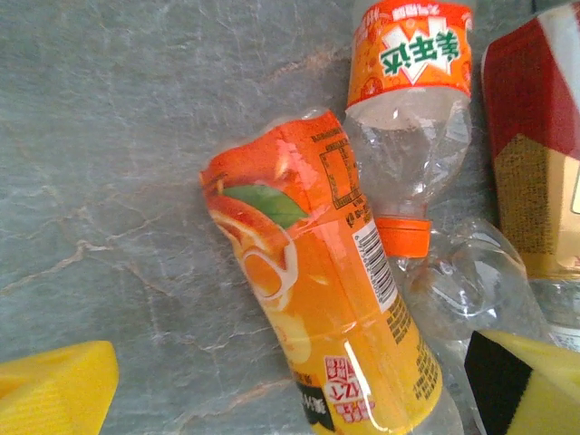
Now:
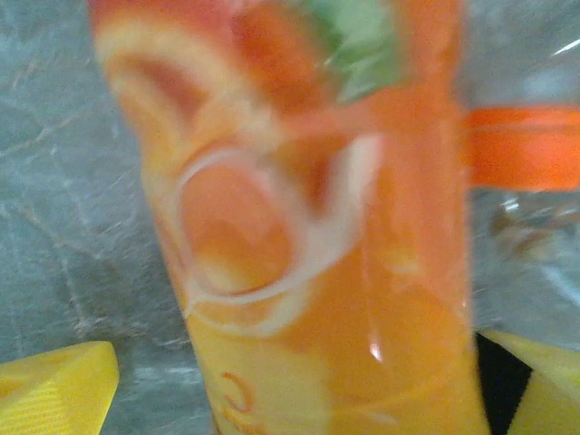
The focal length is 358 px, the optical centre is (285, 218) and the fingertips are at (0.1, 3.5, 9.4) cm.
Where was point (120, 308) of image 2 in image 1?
[179, 326]
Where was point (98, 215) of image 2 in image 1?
[171, 269]
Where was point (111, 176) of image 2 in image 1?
[180, 247]
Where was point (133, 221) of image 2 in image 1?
[192, 273]
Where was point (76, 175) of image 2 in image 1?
[161, 246]
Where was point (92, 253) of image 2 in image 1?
[167, 292]
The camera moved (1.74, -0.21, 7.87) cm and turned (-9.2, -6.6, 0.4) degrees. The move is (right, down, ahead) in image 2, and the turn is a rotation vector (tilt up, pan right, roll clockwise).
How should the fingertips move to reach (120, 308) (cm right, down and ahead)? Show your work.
Match in image 1: (179, 326)
Lens distortion: small
With the camera's turn undone = (179, 326) rotated by (9.2, 6.6, -0.4) degrees = (226, 264)
Disparity in x = 226 - 120 = 106 px
Pixels from centre = 226 - 285 = -59 px
Depth = (focal length · move right - pixels from centre · move ahead) / disparity = (358 · 1.74 - (-59) · 7.87) / 106 = (622.92 - (-464.33)) / 106 = 1087.25 / 106 = 10.3 cm
Right of the camera = (x - centre x) · depth / focal length = (120 - 285) · 10.3 / 358 = -4.7 cm
Down from the camera = (y - centre y) · depth / focal length = (308 - 218) · 10.3 / 358 = 2.6 cm
From the fingertips = (right, down, depth) - fingertips = (-4.7, 2.6, 10.3) - (0.1, 3.5, 9.4) = (-4.8, -0.9, 0.9) cm
Would the fingertips close on that exact spot? maybe
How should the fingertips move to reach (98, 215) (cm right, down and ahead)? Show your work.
Match in image 1: (171, 269)
Lens distortion: small
With the camera's turn undone = (171, 269) rotated by (9.2, 6.6, -0.4) degrees = (216, 211)
Disparity in x = 216 - 98 = 118 px
Pixels from centre = 216 - 285 = -69 px
Depth = (focal length · move right - pixels from centre · move ahead) / disparity = (358 · 1.74 - (-69) · 7.87) / 118 = (622.92 - (-543.03)) / 118 = 1165.95 / 118 = 9.9 cm
Right of the camera = (x - centre x) · depth / focal length = (98 - 285) · 9.9 / 358 = -5.2 cm
Down from the camera = (y - centre y) · depth / focal length = (215 - 218) · 9.9 / 358 = -0.1 cm
From the fingertips = (right, down, depth) - fingertips = (-5.2, -0.1, 9.9) - (0.1, 3.5, 9.4) = (-5.3, -3.6, 0.5) cm
Would the fingertips close on that exact spot? no
